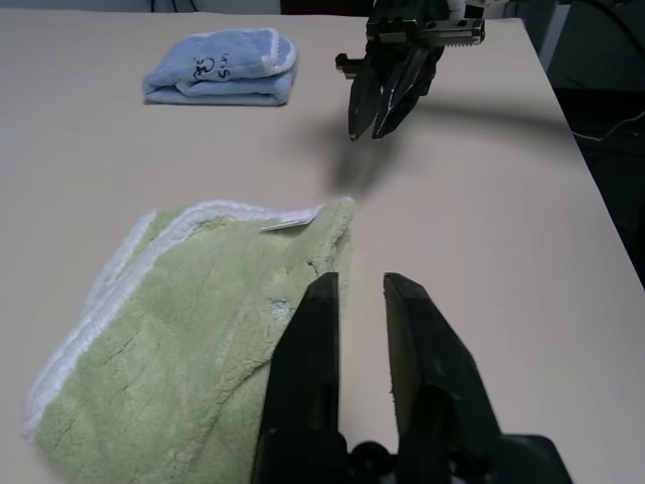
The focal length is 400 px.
Along the viewing direction, how far away is the spot at (307, 183)? 13.0 inches
Please estimate how far the spot at (435, 362) lies from the spot at (539, 259). 8.5 inches
Estimate the true distance between the spot at (307, 183) and the spot at (530, 217). 6.8 inches
What's the z-distance of the spot at (162, 318) from the camera? 8.6 inches
How far back from the lens is the spot at (440, 68)? 19.9 inches
From this vantage point, how far off is the spot at (539, 259)? 10.2 inches
How far back from the lens is the spot at (244, 161)? 14.0 inches
